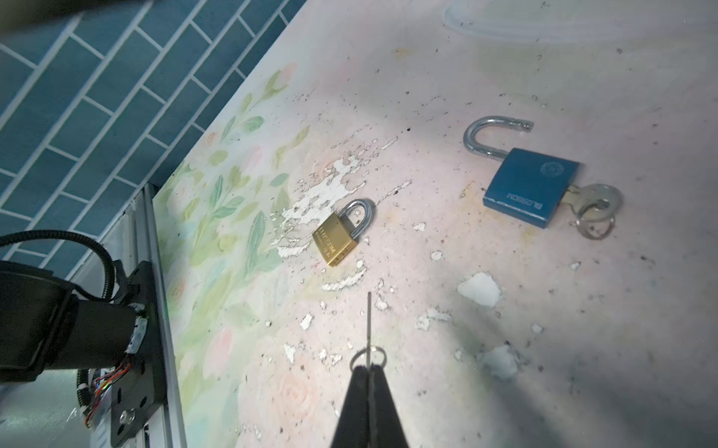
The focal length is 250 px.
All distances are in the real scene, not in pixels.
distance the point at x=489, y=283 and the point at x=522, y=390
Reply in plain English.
As the crow flies, the point at x=489, y=283 to the point at x=522, y=390 is 2.0 inches.
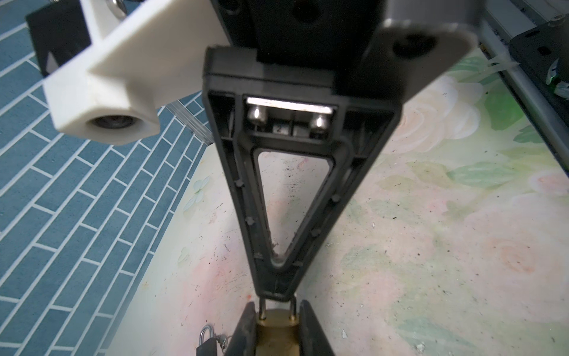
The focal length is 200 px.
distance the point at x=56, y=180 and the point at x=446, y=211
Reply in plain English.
As the crow flies, the point at x=56, y=180 to the point at x=446, y=211 is 27.6 inches.
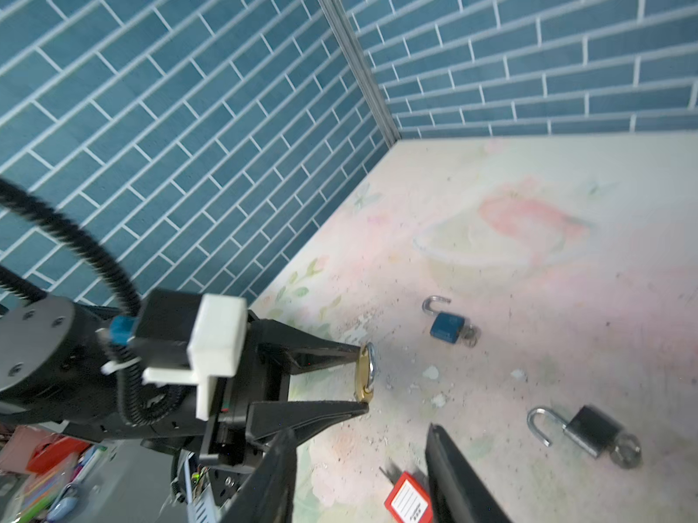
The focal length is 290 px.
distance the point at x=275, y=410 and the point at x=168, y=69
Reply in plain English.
As the crow flies, the point at x=275, y=410 to the point at x=168, y=69 is 26.1 inches.
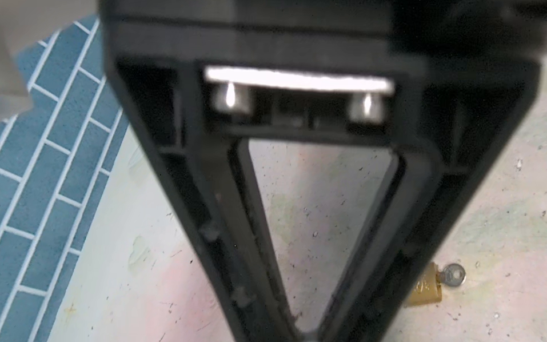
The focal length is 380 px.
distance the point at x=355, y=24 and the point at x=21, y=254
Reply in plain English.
As the crow flies, the point at x=355, y=24 to the point at x=21, y=254 is 24.1 inches.
